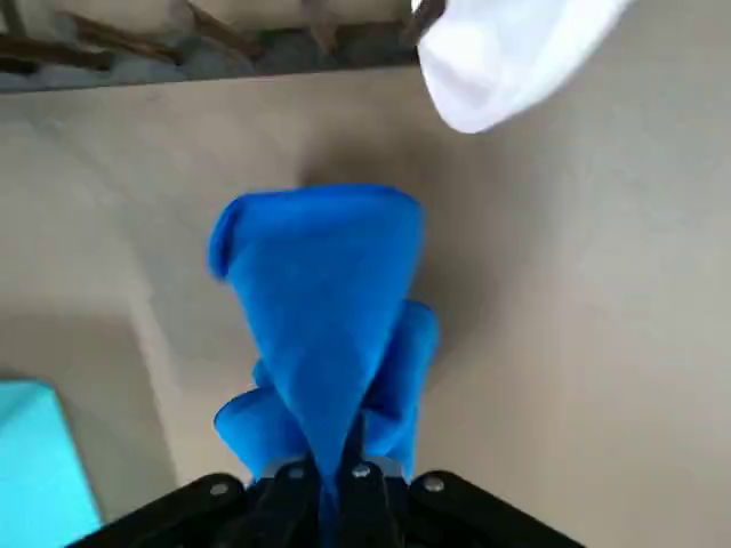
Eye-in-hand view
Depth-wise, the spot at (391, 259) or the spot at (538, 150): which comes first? the spot at (391, 259)
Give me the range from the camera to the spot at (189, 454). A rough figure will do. 342 millimeters
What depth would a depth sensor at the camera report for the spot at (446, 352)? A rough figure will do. 310 millimeters
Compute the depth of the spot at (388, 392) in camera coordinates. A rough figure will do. 173 millimeters
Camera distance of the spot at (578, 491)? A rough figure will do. 361 millimeters
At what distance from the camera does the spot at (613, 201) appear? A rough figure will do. 271 millimeters
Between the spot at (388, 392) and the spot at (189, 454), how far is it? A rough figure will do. 243 millimeters
